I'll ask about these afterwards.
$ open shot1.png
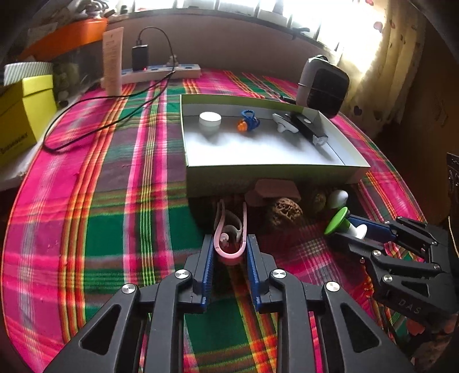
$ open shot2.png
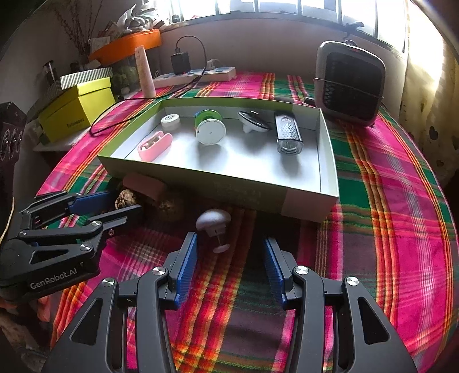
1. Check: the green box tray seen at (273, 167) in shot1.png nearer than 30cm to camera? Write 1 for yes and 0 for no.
1
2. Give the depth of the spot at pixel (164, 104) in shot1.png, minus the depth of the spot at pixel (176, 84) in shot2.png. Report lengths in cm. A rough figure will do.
-17cm
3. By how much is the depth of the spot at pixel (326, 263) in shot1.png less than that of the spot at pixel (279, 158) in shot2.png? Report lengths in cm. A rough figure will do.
5cm
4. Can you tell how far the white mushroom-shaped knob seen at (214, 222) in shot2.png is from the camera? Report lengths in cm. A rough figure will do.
11cm
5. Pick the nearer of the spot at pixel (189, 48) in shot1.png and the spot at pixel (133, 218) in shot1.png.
the spot at pixel (133, 218) in shot1.png
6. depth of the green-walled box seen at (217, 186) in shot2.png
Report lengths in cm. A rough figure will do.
13cm
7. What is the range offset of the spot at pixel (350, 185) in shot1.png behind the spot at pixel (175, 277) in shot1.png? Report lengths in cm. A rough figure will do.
13cm
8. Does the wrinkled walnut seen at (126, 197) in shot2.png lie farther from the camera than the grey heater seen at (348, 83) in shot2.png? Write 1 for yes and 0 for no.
0
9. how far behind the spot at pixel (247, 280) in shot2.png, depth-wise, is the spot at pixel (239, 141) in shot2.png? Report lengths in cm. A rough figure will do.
9cm
